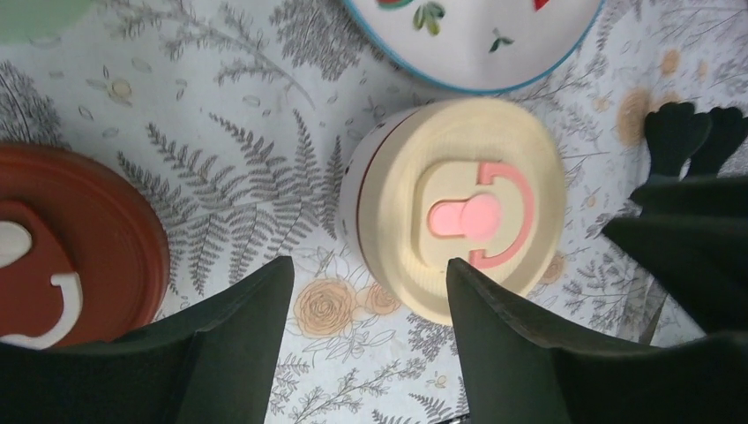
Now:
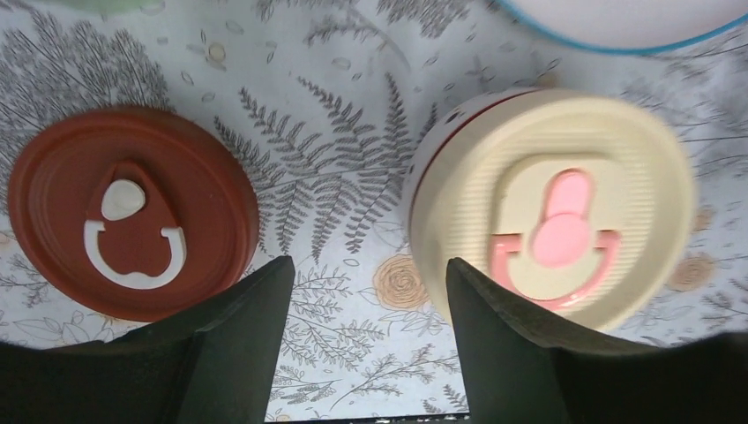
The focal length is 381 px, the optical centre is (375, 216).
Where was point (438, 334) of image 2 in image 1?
[361, 356]
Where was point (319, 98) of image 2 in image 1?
[231, 133]
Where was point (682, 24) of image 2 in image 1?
[512, 74]
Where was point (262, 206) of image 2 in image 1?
[173, 243]
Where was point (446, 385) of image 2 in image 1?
[374, 410]
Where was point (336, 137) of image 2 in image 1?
[249, 169]
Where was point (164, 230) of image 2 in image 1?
[55, 278]
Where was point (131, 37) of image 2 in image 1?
[16, 70]
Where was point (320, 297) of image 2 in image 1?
hidden
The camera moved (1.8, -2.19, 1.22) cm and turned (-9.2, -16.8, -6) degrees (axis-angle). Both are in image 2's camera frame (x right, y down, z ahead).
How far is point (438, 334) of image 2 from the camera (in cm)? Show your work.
Same point in image 1: (361, 356)
Lens distortion: small
Corrected for the turn = (361, 356) rotated by (9.2, 16.8, 6) degrees = (462, 296)
Parallax in y = 296 - 334 = -38 px
Pixels from centre = 296 - 216 = 80 px
Depth = (focal length * move down - pixels from centre * move ahead) / parallax = (381 * (-2.19) - 80 * 1.22) / (-38) = (-834.39 - 97.6) / (-38) = -931.99 / (-38) = 24.5 cm
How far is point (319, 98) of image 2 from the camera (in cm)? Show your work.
Same point in image 1: (231, 133)
Lens distortion: small
Corrected for the turn = (231, 133) rotated by (9.2, 16.8, 6) degrees = (357, 64)
Parallax in x = 357 - 319 = 38 px
Pixels from centre = 357 - 375 = -18 px
Depth = (focal length * move right - pixels from centre * move ahead) / parallax = (381 * 1.8 - (-18) * 1.22) / 38 = (685.8 - (-21.96)) / 38 = 707.76 / 38 = 18.6 cm
